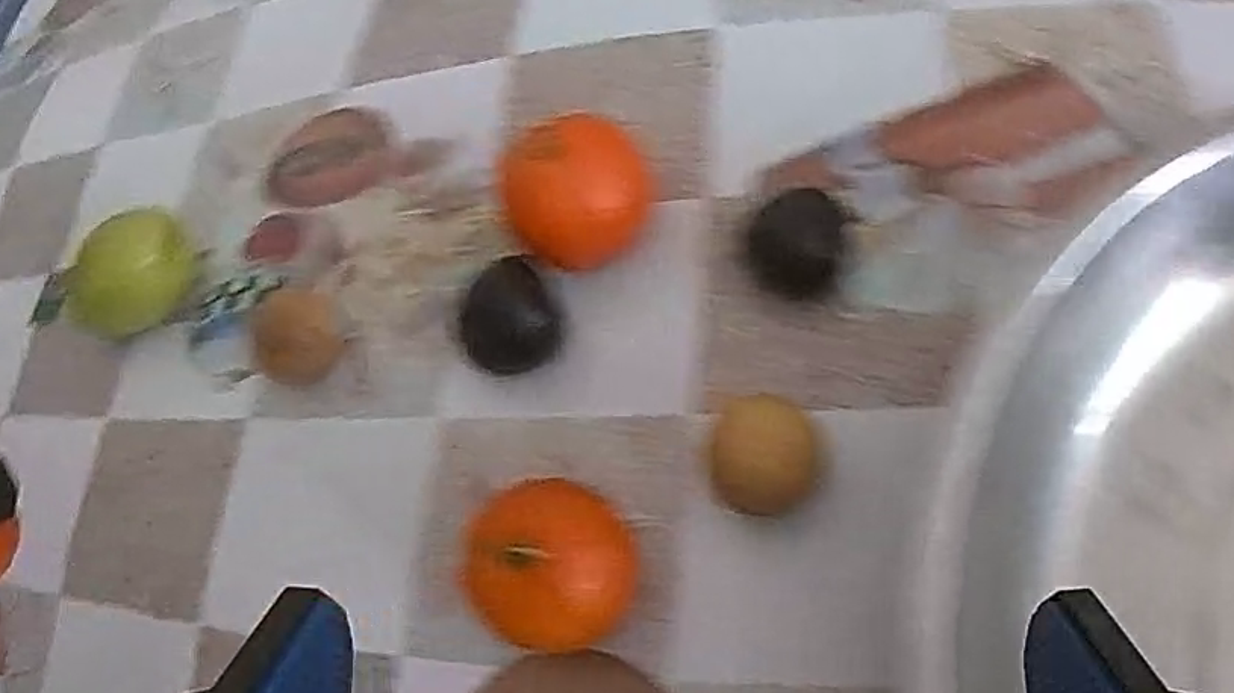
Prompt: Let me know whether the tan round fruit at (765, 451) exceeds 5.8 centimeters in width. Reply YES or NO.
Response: NO

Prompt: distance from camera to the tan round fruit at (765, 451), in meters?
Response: 0.186

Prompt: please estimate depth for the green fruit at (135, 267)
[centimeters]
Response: 25.4

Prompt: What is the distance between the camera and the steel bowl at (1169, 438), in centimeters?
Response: 18.3

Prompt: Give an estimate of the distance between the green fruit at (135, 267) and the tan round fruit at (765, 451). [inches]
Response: 8.1

